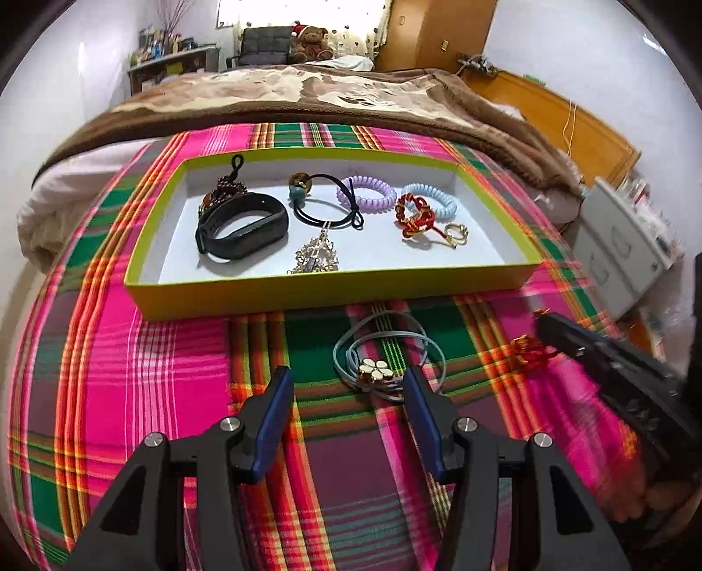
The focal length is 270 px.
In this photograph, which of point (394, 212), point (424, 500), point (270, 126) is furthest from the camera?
point (270, 126)

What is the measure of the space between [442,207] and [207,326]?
9.00 inches

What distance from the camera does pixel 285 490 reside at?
96 millimetres

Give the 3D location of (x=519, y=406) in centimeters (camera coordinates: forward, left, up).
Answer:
(13.5, -10.8, -6.5)

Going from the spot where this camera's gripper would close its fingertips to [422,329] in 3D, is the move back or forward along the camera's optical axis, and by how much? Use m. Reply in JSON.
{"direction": "forward", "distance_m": 0.025}

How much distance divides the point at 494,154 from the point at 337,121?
39.1 centimetres

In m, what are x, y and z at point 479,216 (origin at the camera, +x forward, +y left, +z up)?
(0.235, -0.131, 0.085)

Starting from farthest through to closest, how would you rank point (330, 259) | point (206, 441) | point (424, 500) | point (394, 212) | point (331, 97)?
1. point (331, 97)
2. point (394, 212)
3. point (330, 259)
4. point (424, 500)
5. point (206, 441)

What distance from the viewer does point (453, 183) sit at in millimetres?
261

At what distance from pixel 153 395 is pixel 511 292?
255 millimetres

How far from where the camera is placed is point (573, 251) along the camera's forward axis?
71.4 centimetres

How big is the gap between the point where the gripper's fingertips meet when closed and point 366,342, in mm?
24

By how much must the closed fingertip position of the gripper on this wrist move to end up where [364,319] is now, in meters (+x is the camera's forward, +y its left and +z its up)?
(0.024, -0.010, 0.025)

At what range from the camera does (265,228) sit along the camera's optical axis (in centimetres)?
16.1

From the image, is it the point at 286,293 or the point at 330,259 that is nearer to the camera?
the point at 286,293

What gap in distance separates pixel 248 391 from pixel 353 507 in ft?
0.243

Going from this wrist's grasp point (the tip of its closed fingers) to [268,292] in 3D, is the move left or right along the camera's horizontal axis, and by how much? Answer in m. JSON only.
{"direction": "left", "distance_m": 0.039}

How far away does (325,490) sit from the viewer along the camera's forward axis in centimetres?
9.8

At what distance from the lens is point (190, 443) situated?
0.223ft

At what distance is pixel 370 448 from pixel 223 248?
13.8 centimetres

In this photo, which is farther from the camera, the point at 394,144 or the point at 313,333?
the point at 394,144

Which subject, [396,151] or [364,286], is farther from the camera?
[396,151]

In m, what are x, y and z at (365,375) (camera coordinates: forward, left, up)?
(0.122, -0.009, -0.034)

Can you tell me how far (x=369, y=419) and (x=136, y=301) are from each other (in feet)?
0.446

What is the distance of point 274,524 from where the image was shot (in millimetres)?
84

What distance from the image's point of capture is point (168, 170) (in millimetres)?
227

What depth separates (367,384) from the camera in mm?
127
